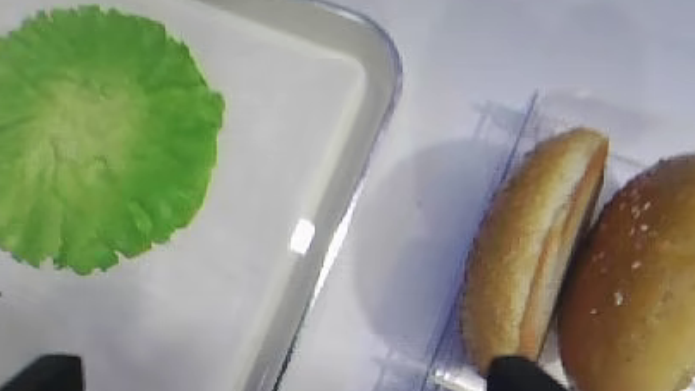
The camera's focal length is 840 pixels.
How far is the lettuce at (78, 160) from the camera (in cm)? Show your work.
True size: about 11.4 cm
Edge pixels: (61, 268), (103, 11)
Size in the image = sqrt((103 - 61)^2 + (268 - 11)^2) = 260 px
Distance = focal length * true size / size in the image = 840 * 11.4 / 260 = 36.8 cm
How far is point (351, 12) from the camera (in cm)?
34.7
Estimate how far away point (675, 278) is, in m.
0.241
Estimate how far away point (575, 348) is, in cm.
26.6
